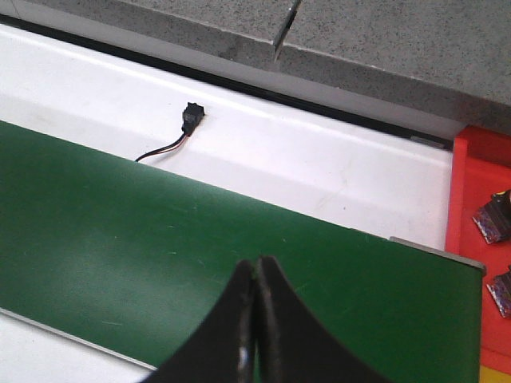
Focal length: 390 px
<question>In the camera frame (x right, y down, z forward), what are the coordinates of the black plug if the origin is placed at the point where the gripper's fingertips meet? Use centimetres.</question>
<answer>(-7.4, -11.4, 33.3)</answer>
